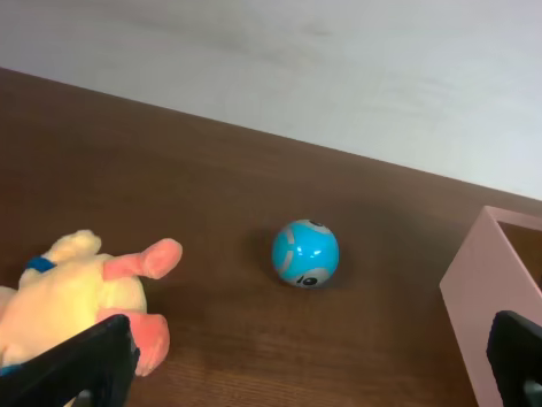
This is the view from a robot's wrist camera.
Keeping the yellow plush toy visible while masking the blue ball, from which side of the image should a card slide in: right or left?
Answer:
Right
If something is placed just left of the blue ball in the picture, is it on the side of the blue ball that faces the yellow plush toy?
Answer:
Yes
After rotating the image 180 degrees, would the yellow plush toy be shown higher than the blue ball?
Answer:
Yes
